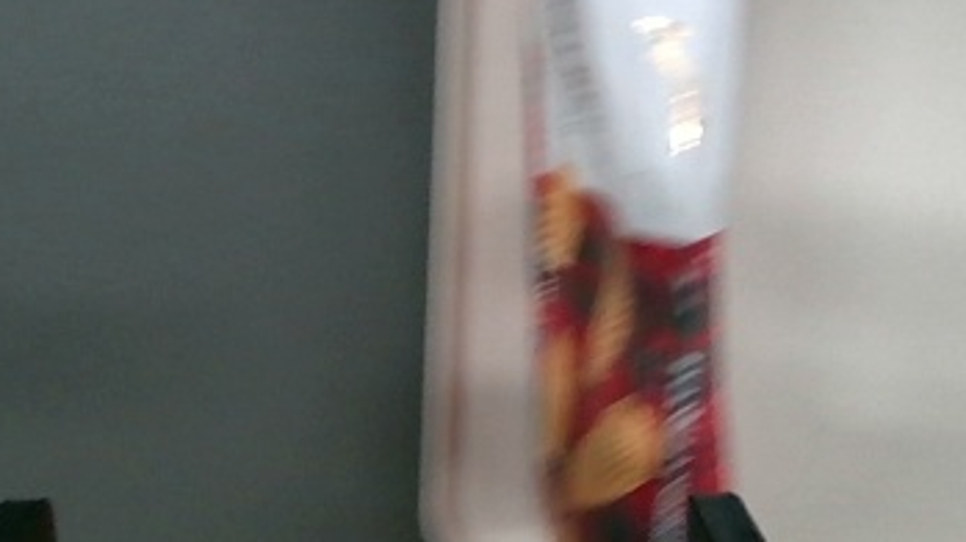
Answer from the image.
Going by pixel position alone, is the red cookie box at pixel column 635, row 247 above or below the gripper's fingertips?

Above.

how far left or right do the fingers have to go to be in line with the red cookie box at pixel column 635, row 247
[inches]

2.5 inches right.

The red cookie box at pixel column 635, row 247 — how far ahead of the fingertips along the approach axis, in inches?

4.8 inches.

